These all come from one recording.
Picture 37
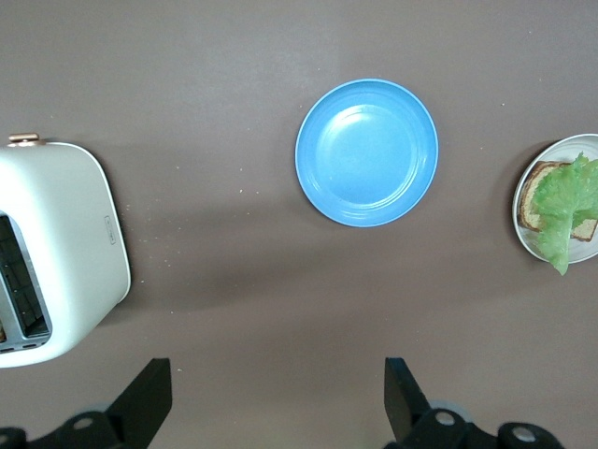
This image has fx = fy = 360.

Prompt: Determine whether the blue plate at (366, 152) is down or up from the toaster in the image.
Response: up

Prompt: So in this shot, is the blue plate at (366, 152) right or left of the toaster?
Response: right

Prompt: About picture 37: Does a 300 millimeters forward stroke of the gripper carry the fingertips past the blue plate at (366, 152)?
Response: nope

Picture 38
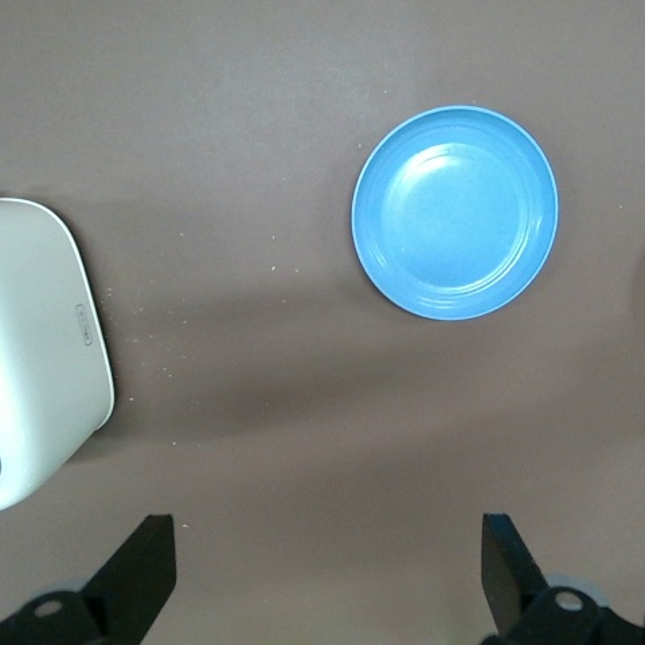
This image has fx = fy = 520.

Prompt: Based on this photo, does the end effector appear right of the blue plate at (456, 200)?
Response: nope

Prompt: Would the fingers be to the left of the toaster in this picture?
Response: nope

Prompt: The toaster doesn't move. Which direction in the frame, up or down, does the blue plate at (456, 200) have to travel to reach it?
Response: down

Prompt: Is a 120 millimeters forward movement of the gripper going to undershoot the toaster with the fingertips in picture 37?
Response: yep

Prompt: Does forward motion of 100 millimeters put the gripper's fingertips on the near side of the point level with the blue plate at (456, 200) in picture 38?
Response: yep

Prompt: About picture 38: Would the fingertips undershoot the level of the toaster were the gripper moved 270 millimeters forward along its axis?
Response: nope

